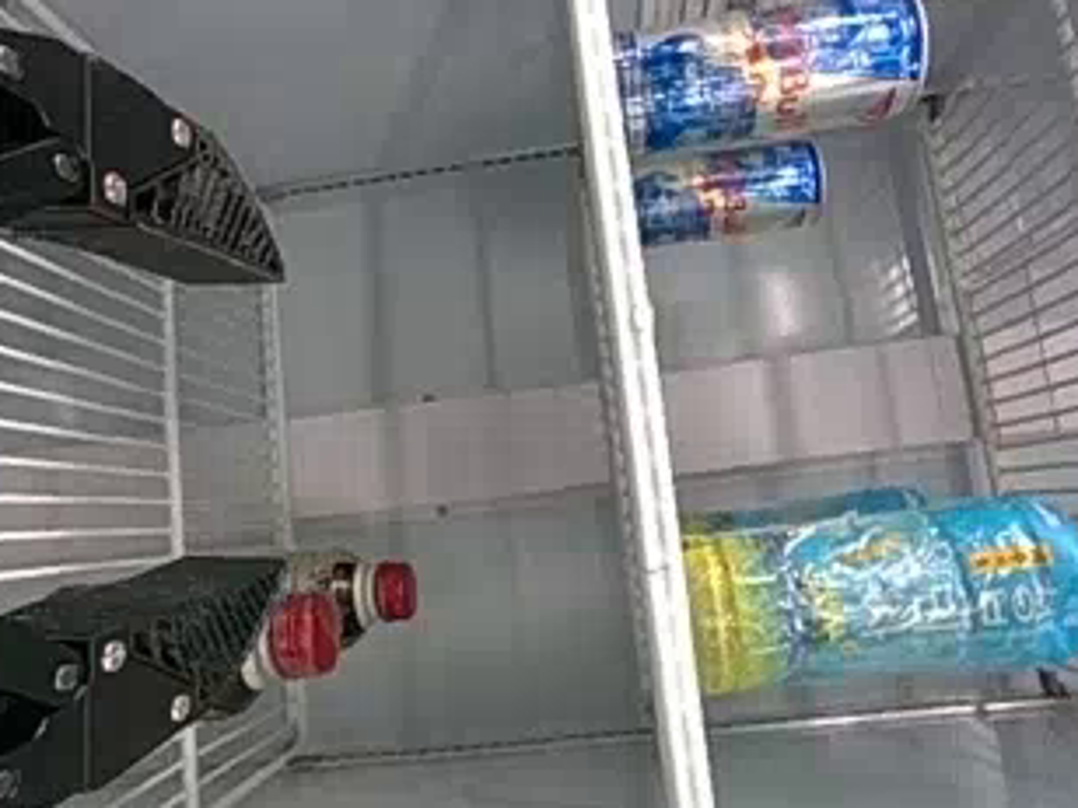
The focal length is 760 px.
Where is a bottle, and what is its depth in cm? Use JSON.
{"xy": [960, 585], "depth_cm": 28.9}
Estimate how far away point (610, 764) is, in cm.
51.2
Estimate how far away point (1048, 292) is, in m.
0.528
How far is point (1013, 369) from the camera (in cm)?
55.8
